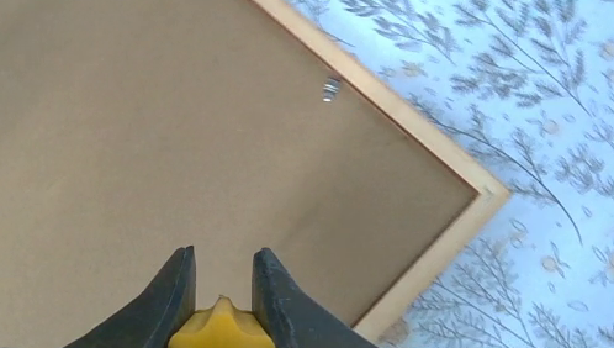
### Guess how far pixel (107, 77) is from the lens. Give it in cm. Just the number.
36.1

### depth from camera for pixel (48, 203)
Give it in cm. Just the number.
33.8

### Need depth of pixel (27, 58) from the camera. Give it in cm. Just the number.
36.2

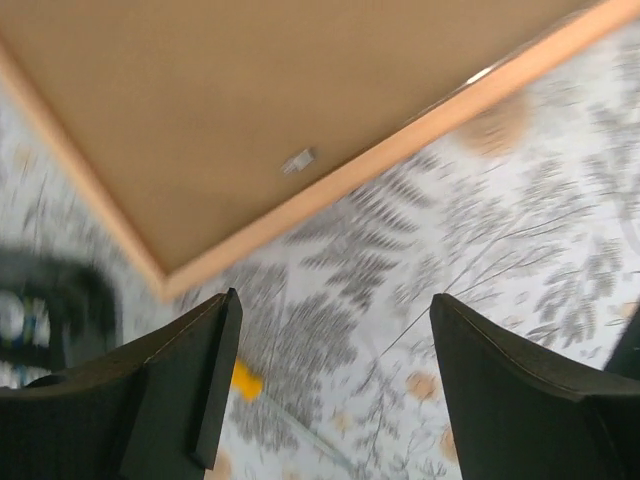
### Guess how far pixel (16, 107) is from the lens. Give it in cm. Just the number.
29.4

### depth from camera for pixel (552, 273)
Give it in cm. Just the number.
24.2

### Need depth of pixel (610, 223) from the camera. Give it in cm. Just the number.
22.7

